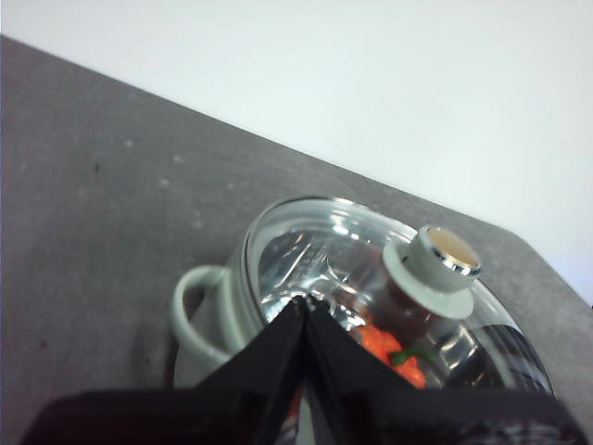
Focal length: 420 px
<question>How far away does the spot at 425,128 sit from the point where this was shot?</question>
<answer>88.8 centimetres</answer>
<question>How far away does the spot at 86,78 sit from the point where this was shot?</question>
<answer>64.9 centimetres</answer>
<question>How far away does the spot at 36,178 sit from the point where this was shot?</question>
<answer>42.9 centimetres</answer>
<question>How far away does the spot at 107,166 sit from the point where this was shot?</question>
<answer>50.2 centimetres</answer>
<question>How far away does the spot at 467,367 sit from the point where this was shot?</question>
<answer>33.9 centimetres</answer>
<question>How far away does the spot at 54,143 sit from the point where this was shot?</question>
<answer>48.8 centimetres</answer>
